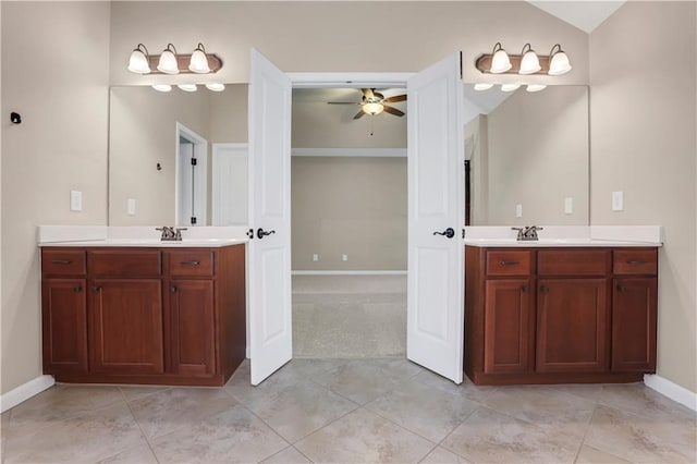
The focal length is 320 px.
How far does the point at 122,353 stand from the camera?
6.27 feet

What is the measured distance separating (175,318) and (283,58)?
2.00 meters

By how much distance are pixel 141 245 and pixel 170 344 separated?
0.62 meters

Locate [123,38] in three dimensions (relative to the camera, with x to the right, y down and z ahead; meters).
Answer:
(-1.72, -1.48, 2.43)

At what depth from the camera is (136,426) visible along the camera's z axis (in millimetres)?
1551

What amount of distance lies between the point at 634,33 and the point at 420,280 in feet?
7.05

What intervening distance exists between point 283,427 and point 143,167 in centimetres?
214

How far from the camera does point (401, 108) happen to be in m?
5.80

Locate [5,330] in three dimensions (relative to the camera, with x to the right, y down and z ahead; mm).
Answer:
(-1865, 537, 1728)

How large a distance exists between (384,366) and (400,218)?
450 centimetres

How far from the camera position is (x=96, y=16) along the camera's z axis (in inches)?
90.9

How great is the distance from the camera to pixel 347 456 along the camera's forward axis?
4.38 ft

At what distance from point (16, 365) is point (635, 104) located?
4.07m

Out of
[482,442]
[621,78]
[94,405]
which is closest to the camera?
[482,442]

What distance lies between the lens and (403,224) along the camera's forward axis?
6.45 meters

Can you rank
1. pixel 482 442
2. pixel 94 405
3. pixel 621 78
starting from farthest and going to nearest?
pixel 621 78
pixel 94 405
pixel 482 442

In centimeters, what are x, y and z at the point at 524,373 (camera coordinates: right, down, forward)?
(107, 86, 194)

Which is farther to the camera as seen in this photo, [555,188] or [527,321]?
[555,188]

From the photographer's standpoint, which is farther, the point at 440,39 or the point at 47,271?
the point at 440,39

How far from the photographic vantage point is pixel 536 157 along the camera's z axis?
253cm

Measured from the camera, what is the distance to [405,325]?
316 centimetres

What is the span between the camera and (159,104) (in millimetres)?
2465
